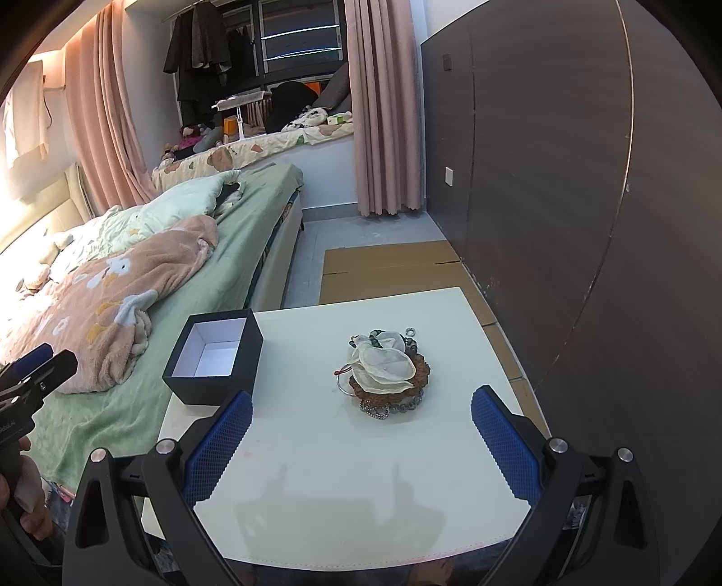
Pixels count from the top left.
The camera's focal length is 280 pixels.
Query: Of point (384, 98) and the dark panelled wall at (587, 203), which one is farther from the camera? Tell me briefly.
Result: Point (384, 98) is more distant.
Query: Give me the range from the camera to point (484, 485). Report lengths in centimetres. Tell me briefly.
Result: 21.2 cm or so.
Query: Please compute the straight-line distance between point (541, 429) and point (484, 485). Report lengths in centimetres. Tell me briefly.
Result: My estimate is 61.4 cm.
